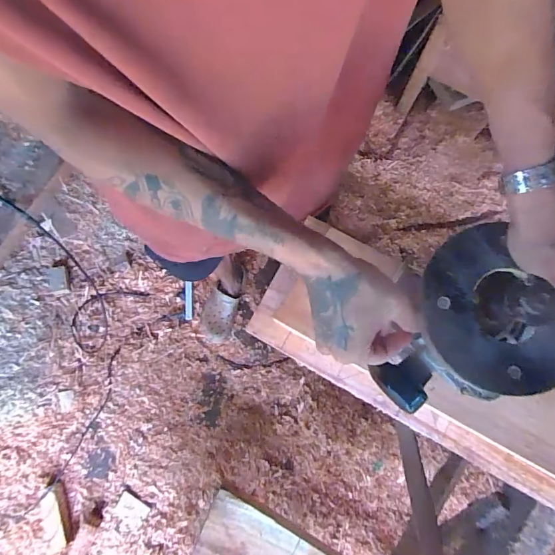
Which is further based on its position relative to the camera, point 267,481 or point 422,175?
point 422,175

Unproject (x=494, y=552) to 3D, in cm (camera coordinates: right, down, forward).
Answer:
(34.7, 44.0, 63.2)

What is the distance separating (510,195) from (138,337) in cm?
127.6

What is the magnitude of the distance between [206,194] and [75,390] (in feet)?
4.131

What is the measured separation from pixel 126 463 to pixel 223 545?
2.924 feet

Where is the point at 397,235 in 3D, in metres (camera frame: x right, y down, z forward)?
(0.460, -0.159, 1.512)

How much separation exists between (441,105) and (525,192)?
149.5 cm

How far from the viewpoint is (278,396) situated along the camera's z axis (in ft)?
4.449

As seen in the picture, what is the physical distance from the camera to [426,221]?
4.993 ft

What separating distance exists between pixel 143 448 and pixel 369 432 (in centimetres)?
74.6

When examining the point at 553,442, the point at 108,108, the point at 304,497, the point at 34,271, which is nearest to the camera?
the point at 108,108

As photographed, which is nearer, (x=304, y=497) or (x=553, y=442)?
(x=553, y=442)

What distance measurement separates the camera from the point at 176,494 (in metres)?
1.276

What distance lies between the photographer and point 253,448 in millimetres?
1299

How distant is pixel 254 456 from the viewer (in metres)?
1.284

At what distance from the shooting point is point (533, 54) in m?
0.304

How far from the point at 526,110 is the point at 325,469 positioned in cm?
115.4

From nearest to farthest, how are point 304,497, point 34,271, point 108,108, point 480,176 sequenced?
point 108,108
point 304,497
point 34,271
point 480,176

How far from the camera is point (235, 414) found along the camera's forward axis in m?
1.342

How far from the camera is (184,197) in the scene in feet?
1.060

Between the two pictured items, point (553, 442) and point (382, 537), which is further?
point (382, 537)

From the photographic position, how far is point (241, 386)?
4.495 feet

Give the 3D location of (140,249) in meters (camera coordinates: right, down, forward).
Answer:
(-0.511, -0.103, 1.473)
